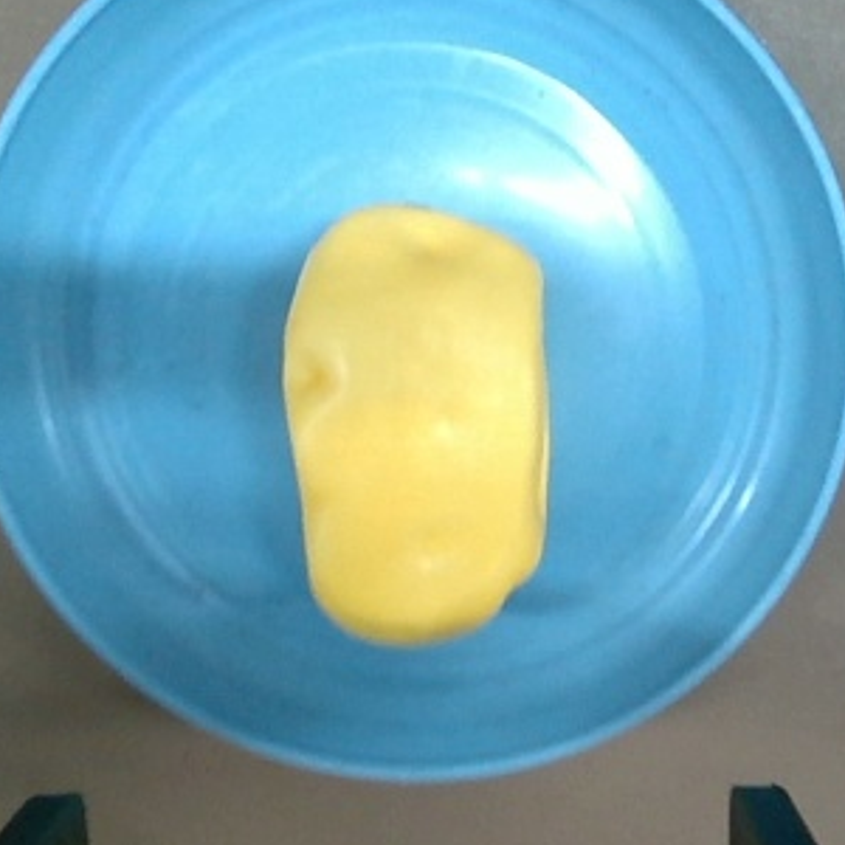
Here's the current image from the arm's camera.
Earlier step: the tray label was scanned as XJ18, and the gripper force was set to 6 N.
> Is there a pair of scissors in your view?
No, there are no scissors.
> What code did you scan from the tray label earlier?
The tray label was scanned as XJ18.
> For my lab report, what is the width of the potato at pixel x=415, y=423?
Around 5.1cm across.
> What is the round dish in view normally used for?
Holding or serving food
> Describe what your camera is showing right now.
A lumpy, yellow, potato-like object rests in the middle of a round blue dish on a brownish-grey surface, with two dark gripper tips at the bottom corners.
